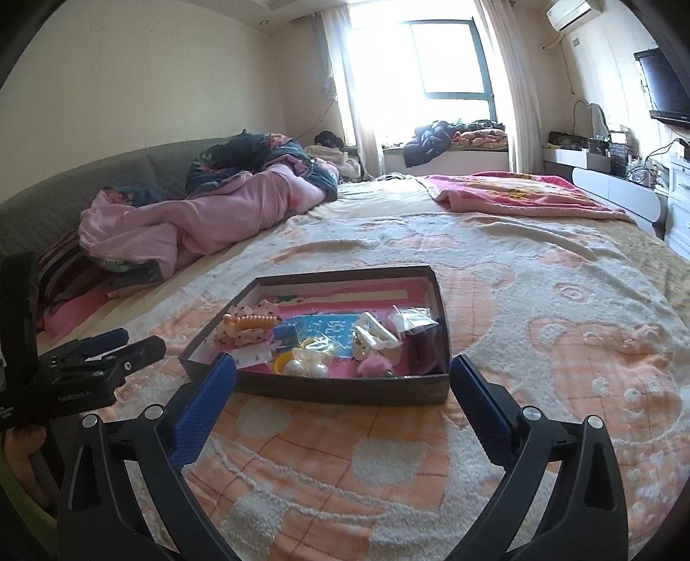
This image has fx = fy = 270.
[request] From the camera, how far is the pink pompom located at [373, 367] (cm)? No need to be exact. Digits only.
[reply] 23
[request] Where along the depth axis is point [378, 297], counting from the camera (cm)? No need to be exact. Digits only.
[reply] 40
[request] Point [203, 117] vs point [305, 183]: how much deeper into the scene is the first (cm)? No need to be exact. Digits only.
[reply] 57
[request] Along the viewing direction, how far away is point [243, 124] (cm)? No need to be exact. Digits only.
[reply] 206
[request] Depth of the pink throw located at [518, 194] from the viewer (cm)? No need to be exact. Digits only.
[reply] 81
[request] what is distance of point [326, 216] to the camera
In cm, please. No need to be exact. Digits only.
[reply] 96
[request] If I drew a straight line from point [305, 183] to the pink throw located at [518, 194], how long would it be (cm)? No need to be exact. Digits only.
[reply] 86
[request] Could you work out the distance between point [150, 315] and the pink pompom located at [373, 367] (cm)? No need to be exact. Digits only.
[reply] 51
